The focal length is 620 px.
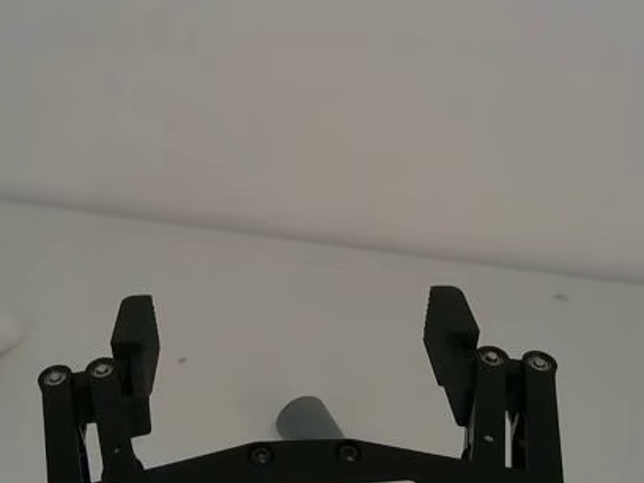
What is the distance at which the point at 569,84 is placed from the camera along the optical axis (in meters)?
0.42

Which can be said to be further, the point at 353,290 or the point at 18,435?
the point at 353,290

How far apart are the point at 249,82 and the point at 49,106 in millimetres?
161

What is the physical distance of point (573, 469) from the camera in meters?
0.33

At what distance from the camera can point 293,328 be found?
0.41 meters

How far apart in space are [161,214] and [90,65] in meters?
0.13

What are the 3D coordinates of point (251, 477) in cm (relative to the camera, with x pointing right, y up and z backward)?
(-1.3, -4.5, -11.6)

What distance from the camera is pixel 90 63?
1.449ft

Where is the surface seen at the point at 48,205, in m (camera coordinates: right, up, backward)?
(-0.232, 0.031, -0.505)

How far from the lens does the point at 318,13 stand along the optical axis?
1.341ft

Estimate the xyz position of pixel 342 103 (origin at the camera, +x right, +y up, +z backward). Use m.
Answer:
(0.014, 0.098, -0.442)

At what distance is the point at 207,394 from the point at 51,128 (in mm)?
260

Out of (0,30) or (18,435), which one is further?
(0,30)

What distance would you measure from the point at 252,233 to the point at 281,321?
4.40 inches

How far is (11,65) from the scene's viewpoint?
44.6 centimetres

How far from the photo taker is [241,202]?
49.5cm

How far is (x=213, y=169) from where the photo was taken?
481 mm

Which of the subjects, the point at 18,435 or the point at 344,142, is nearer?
the point at 18,435

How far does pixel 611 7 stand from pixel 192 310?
1.067ft

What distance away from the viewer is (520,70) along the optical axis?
1.369ft

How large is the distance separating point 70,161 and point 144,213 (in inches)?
2.86
